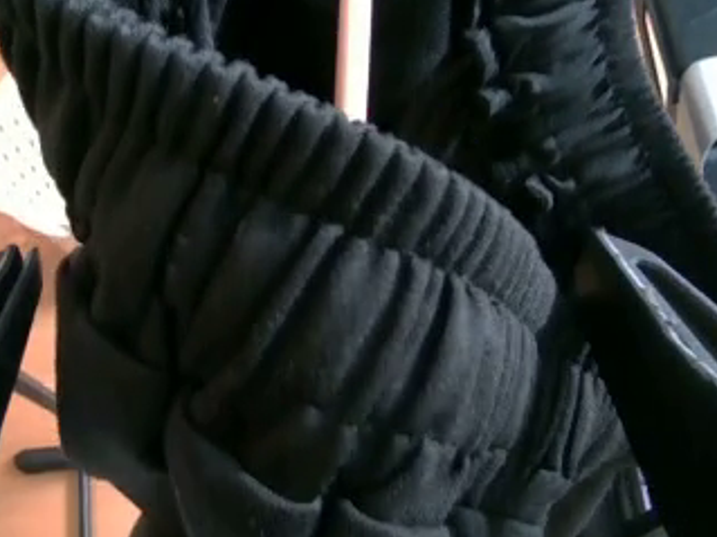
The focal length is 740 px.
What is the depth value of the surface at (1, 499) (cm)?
~116.3 cm.
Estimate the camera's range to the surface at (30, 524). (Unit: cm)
~115.5 cm.
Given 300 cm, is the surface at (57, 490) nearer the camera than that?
Yes.
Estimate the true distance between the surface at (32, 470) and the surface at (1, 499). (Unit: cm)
~7.5 cm.
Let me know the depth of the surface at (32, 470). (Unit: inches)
~46.1 in.
